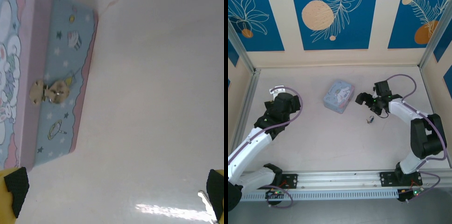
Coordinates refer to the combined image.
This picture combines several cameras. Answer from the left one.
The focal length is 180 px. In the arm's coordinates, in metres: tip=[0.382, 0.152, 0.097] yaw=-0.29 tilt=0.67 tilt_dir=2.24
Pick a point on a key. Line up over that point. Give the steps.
Key: at (204, 198)
Where the gripper would land: (167, 142)
Error right in the image ≈ 0.032 m
Error up in the image ≈ -0.044 m
Image right, in the arm's axes = (cos(yaw), sin(yaw)) = (cos(-0.29), sin(-0.29)) = (0.958, -0.286)
Image up, in the arm's axes = (-sin(yaw), cos(yaw)) = (0.286, 0.958)
Move = error right * image right + error up * image up = 0.032 * (0.958, -0.286) + (-0.044) * (0.286, 0.958) = (0.018, -0.051) m
New position = tip + move = (0.382, 0.152) + (0.018, -0.051) = (0.400, 0.101) m
Distance to move = sqrt(0.018^2 + (-0.051)^2) = 0.054 m
Lined up to begin with (within 0.02 m)? 0.054 >= 0.02, so no
